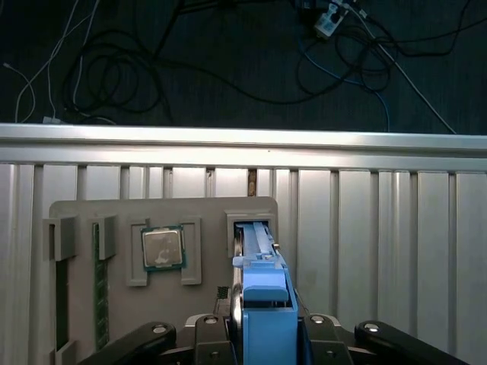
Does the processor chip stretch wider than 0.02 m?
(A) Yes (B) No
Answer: (A)
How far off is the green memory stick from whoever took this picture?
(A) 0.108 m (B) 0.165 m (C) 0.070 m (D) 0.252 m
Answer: (D)
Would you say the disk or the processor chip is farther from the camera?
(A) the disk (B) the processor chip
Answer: (B)
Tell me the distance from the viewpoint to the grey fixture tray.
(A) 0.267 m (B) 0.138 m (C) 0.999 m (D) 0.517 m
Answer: (A)
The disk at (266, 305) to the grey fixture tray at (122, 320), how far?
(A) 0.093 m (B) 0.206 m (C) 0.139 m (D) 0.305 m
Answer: (B)
